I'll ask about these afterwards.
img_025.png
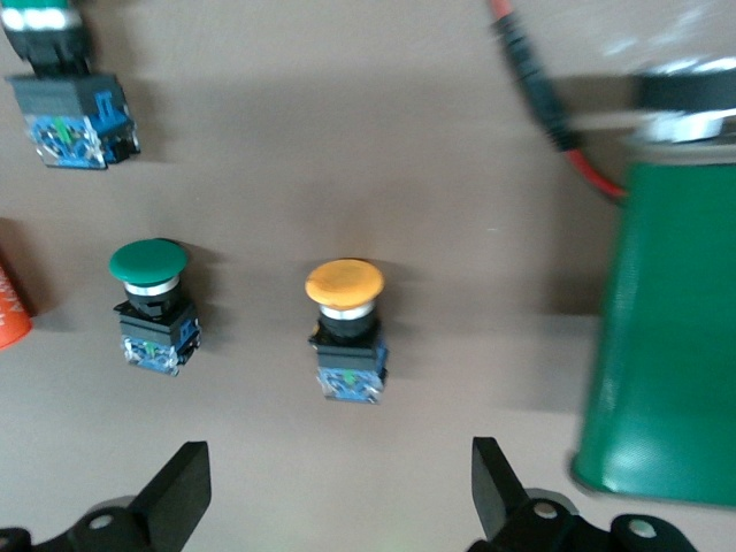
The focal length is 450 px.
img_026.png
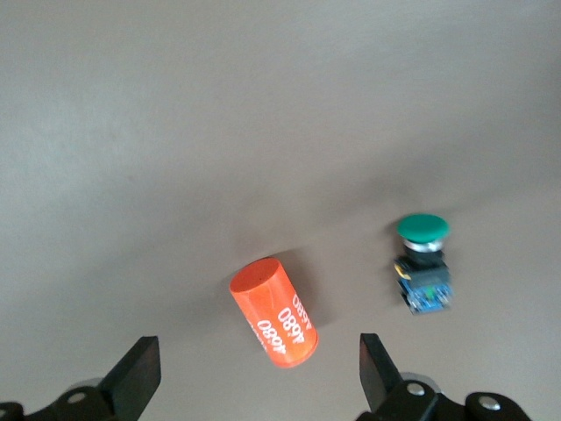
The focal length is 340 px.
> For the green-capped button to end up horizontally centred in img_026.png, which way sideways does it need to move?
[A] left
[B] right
[A] left
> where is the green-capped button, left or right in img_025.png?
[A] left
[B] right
[A] left
